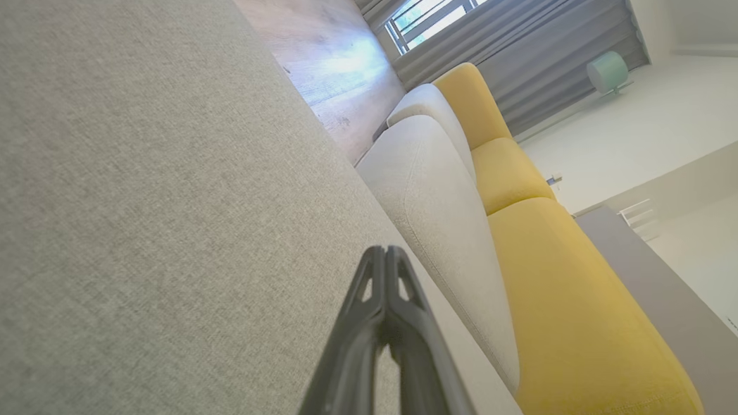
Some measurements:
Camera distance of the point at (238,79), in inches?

Around 11.0 in.

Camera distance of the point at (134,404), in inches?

Around 4.7 in.

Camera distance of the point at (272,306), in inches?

Around 7.4 in.

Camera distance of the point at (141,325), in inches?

Around 5.2 in.

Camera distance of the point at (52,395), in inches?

Around 4.0 in.

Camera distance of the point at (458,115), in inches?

Around 106.5 in.

